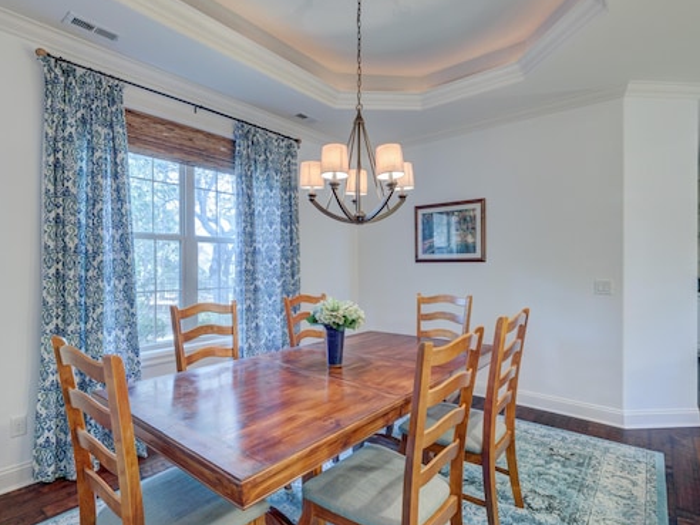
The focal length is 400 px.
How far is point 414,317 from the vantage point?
14.6 feet

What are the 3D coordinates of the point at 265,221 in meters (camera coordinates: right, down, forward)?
(-0.79, -0.38, 3.67)

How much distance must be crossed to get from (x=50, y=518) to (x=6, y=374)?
0.84 metres

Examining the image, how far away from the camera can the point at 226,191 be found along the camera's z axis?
140 inches

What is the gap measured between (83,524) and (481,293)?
3.55 metres

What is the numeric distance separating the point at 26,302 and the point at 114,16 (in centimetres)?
174

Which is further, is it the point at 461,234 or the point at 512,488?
the point at 461,234

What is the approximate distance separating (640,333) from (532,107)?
83.5 inches

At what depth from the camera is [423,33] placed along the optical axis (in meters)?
3.07

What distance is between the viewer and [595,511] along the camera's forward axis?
6.94ft

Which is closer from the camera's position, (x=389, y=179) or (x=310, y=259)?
(x=389, y=179)

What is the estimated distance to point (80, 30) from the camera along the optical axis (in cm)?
239

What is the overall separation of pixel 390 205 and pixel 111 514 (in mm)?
4055

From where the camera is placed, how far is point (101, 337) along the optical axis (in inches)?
96.9

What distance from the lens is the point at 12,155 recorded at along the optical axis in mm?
2276

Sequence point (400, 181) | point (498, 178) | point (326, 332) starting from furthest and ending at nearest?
point (498, 178) → point (400, 181) → point (326, 332)

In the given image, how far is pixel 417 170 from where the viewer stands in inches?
176

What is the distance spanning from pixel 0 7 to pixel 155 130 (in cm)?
100

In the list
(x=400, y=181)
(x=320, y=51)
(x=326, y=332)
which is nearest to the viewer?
(x=326, y=332)

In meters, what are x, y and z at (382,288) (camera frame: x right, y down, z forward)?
(0.37, 0.31, 4.74)

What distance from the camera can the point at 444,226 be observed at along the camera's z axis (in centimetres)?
428

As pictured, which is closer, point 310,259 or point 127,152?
point 127,152

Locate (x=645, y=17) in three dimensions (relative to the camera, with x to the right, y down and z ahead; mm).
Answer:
(1700, -1410, 2410)
